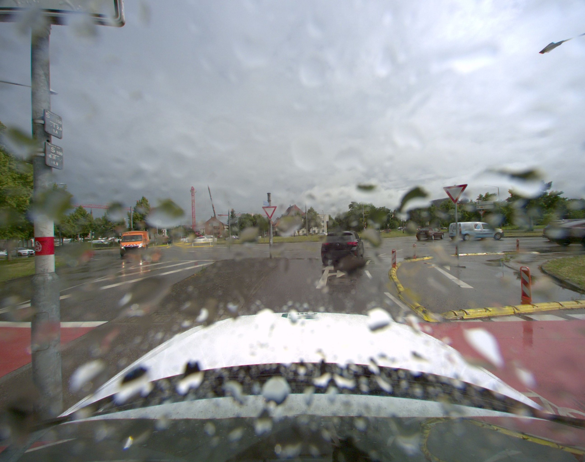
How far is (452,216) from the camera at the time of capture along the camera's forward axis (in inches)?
2355

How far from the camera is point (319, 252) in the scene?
985 cm

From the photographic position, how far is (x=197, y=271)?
330 inches

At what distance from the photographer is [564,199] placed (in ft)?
129

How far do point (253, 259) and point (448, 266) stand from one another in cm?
896

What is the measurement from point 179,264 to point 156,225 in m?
64.8

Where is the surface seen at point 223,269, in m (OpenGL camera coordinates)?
(-3.00, -1.62, -8.99)

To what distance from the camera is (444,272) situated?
24.3 ft

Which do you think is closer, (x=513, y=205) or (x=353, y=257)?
(x=353, y=257)

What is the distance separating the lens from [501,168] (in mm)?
7885

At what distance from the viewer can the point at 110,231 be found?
68790 millimetres

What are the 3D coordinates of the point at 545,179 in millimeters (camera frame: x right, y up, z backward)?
(45285, 9010, -39875)

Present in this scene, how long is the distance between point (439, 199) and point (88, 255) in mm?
10731

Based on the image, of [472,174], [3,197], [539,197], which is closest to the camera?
[472,174]

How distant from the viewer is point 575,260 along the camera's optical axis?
7.85 m

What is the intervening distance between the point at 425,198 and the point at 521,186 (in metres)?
51.0

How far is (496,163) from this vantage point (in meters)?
7.98

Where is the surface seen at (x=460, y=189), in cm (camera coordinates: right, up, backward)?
(649, 158, -865)

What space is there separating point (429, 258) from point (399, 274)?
13.6 feet

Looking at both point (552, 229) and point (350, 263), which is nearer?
point (350, 263)

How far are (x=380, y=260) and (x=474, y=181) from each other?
15.5 feet

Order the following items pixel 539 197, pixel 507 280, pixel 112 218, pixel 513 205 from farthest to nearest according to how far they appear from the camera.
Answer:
pixel 112 218
pixel 513 205
pixel 539 197
pixel 507 280

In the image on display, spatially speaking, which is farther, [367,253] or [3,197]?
[3,197]
